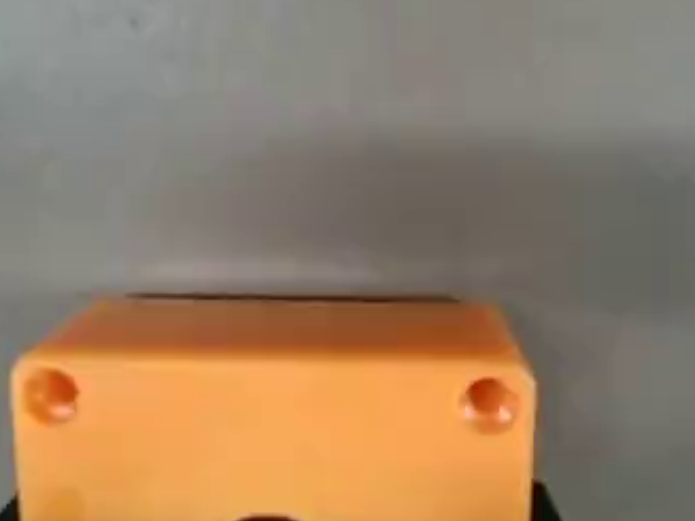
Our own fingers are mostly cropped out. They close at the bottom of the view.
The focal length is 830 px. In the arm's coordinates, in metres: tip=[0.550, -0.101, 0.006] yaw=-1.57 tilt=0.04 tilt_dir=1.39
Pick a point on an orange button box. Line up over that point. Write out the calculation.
Orange button box: pixel (275, 505)
Going straight down, the gripper lands at: (289, 502)
Offset right in the image ≈ 0.001 m
Offset up in the image ≈ 0.016 m
Image right, in the arm's axes = (cos(yaw), sin(yaw)) = (cos(-1.57), sin(-1.57)) = (0.001, -1.000)
Image up, in the arm's axes = (-sin(yaw), cos(yaw)) = (1.000, 0.001)
Move = offset right · image right + offset up · image up = 0.001 · (0.001, -1.000) + 0.016 · (1.000, 0.001) = (0.016, -0.001) m
Target = tip + move = (0.550, -0.101) + (0.016, -0.001) = (0.566, -0.102) m
Length of the move = √(0.016² + (-0.001)²) = 0.016 m
Lined up before the move (within 0.02 m)? 0.016 < 0.02, so yes
